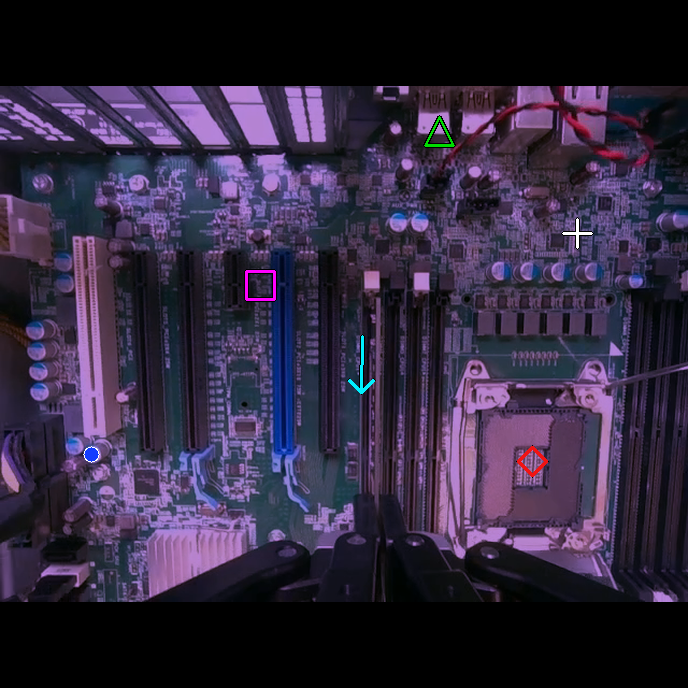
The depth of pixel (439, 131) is 171 mm.
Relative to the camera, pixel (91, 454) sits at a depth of 191 mm.
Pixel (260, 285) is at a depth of 193 mm.
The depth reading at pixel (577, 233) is 192 mm.
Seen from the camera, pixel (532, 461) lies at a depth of 201 mm.
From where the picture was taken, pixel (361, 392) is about 198 mm away.
